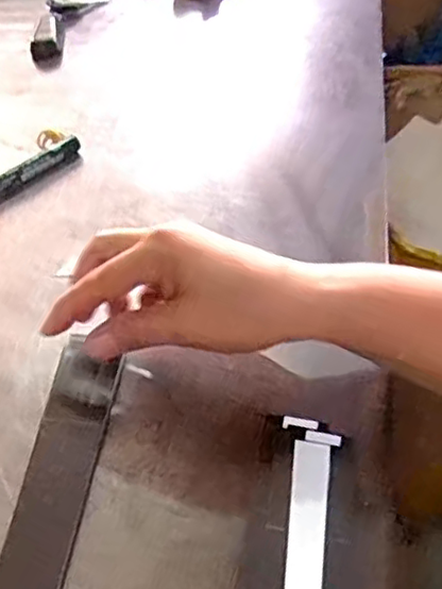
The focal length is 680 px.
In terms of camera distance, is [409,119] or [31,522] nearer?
[31,522]

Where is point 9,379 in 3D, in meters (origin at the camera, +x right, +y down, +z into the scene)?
(-0.120, 0.048, 0.377)

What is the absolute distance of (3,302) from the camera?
16.78 inches

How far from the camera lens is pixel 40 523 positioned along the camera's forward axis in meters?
0.319

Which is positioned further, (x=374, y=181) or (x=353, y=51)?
(x=353, y=51)

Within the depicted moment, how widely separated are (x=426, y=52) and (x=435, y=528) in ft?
3.927

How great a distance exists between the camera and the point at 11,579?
299mm

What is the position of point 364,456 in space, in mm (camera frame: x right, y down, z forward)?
(70, 80, 344)

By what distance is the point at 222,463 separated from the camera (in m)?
0.342

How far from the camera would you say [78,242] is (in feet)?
1.551

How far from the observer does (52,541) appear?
31.3cm

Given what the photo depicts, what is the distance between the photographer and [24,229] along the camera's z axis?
0.489 m

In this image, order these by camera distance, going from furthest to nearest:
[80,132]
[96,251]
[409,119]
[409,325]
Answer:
[409,119]
[80,132]
[96,251]
[409,325]

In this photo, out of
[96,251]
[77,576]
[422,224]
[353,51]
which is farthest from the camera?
[422,224]

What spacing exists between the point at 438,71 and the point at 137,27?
544mm

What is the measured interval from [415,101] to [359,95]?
0.586 m

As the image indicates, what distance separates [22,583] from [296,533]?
0.124 metres

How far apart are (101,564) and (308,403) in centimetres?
13.5

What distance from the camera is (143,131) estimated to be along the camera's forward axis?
57.9 centimetres

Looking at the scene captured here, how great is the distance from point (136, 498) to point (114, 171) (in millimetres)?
288

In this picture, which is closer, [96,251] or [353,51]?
[96,251]

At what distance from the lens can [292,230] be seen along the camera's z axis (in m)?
0.490

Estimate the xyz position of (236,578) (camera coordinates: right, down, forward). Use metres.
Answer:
(0.006, 0.123, 0.297)
